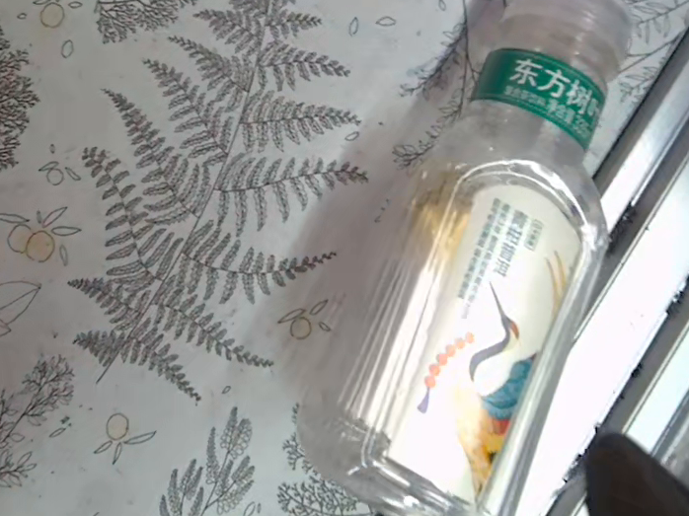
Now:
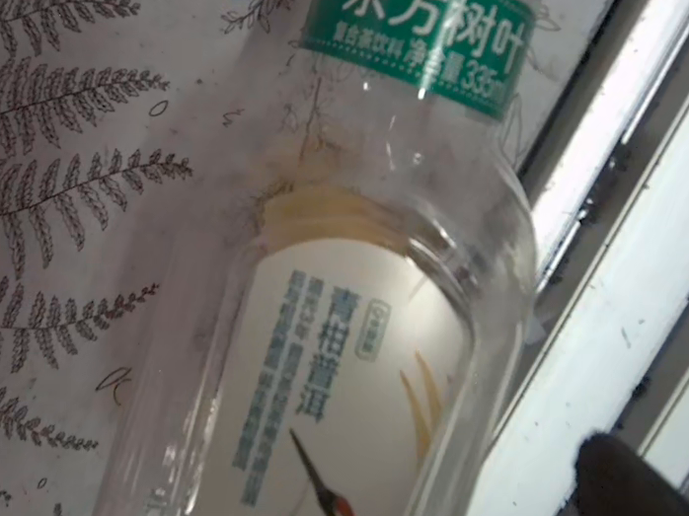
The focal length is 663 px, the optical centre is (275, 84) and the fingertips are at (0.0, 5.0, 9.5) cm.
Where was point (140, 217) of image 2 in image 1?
[328, 205]
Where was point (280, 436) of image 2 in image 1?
[483, 283]
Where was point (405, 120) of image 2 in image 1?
[546, 138]
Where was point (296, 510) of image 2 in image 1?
[489, 325]
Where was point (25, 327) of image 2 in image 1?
[236, 271]
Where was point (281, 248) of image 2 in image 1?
[489, 186]
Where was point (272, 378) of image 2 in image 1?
[481, 252]
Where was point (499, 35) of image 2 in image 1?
[591, 106]
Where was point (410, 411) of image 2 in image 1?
[550, 282]
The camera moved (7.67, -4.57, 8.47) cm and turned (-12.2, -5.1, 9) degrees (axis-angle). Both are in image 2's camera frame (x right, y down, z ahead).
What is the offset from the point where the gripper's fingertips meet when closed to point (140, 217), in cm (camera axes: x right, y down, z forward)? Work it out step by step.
Same point in image 1: (328, 205)
Lens distortion: small
Corrected for the turn = (328, 205) rotated by (12.2, 5.1, -9) degrees = (394, 49)
Parallax in x = 394 - 140 = 254 px
Pixels from centre = 394 - 275 = 119 px
Depth = (focal length × move right - pixels from centre × move ahead) / parallax = (663 × 7.67 - 119 × 8.47) / 254 = (5085.21 - 1007.93) / 254 = 4077.28 / 254 = 16.1 cm
Right of the camera ≈ -3.3 cm
Down from the camera ≈ 3.0 cm
From the fingertips = (right, down, depth) - fingertips = (-3.3, 3.0, 16.1) - (0.0, 5.0, 9.5) = (-3.3, -2.0, 6.6) cm
If I closed now, would that point be between the fingertips? no
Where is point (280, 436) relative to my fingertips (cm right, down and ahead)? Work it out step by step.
Same point in image 1: (483, 283)
Lens distortion: small
Corrected for the turn = (483, 283) rotated by (12.2, 5.1, -9) degrees = (559, 102)
Parallax in y = 102 - 436 = -334 px
Pixels from centre = 102 - 84 = 18 px
Depth = (focal length × move down - pixels from centre × move ahead) / parallax = (663 × (-4.57) - 18 × 8.47) / (-334) = (-3029.91 - 152.46) / (-334) = -3182.37 / (-334) = 9.5 cm
Right of the camera ≈ 0.1 cm
Down from the camera ≈ 4.7 cm
From the fingertips = (right, down, depth) - fingertips = (0.1, 4.7, 9.5) - (0.0, 5.0, 9.5) = (0.1, -0.3, 0.0) cm
If I closed now, would that point be between the fingertips? yes
